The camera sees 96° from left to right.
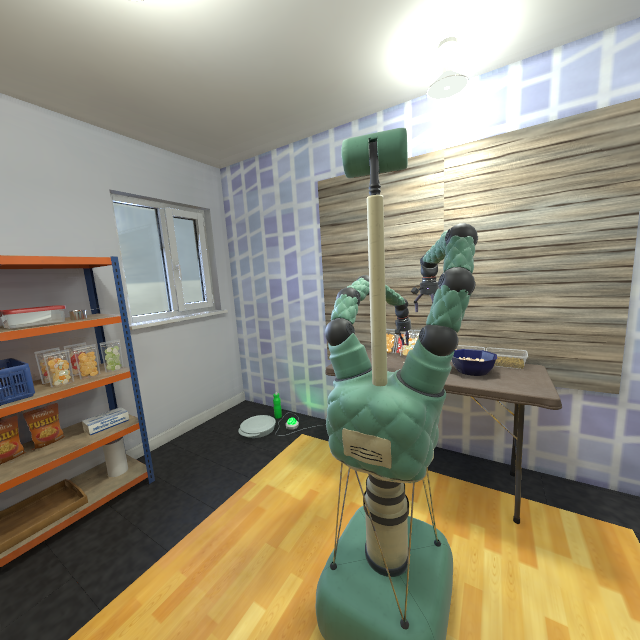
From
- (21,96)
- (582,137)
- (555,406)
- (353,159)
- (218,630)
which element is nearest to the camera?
(353,159)

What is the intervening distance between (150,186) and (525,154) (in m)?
2.562

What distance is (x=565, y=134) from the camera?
58.64 inches

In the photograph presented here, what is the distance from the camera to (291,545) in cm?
142.1

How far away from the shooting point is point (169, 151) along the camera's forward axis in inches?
93.06

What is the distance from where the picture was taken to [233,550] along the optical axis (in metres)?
1.413

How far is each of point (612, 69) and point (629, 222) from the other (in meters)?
0.738

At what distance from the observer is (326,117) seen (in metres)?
1.993

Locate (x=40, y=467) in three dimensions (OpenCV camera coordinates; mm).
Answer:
(-1414, 746, 1445)

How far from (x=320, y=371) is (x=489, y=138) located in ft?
6.643

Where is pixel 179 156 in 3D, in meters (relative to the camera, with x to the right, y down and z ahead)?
(-1.200, -1.397, 2.439)

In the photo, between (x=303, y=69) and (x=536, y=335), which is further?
(x=536, y=335)

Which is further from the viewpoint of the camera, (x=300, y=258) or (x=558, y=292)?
(x=300, y=258)

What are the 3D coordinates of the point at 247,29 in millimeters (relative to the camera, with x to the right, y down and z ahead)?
(-318, -1274, 1252)

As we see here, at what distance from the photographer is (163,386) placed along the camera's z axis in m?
2.383

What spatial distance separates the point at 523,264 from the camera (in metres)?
1.671

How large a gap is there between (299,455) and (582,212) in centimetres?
228.8

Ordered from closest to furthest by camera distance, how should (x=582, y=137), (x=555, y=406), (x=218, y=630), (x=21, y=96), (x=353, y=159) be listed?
(x=353, y=159) < (x=218, y=630) < (x=555, y=406) < (x=582, y=137) < (x=21, y=96)

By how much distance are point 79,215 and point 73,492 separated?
173.5 centimetres

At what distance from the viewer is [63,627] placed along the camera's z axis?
113.4cm

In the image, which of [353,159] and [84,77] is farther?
[84,77]

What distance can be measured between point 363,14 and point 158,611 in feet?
8.633

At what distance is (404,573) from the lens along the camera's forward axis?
1.070 meters
